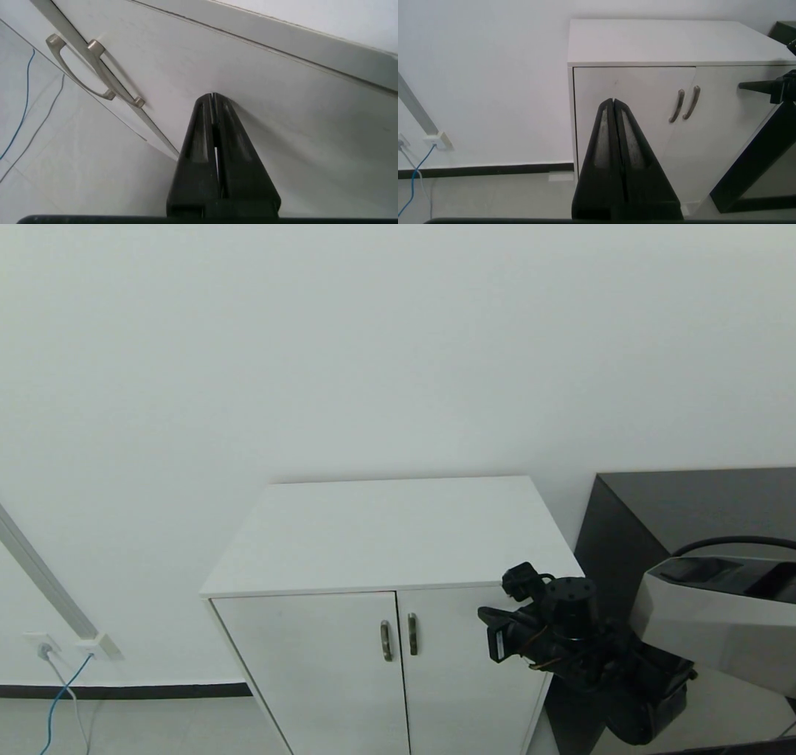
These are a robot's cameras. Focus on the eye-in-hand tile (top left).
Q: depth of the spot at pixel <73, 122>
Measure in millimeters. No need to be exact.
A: 979 millimetres
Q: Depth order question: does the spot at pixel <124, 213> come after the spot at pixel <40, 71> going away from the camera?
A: no
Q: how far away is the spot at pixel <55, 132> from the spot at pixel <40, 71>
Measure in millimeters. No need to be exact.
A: 457 millimetres
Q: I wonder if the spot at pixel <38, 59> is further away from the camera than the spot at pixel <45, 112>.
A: yes
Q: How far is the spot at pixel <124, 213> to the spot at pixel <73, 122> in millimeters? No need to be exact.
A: 505 millimetres
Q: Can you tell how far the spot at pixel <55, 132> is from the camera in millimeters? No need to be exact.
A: 981 millimetres
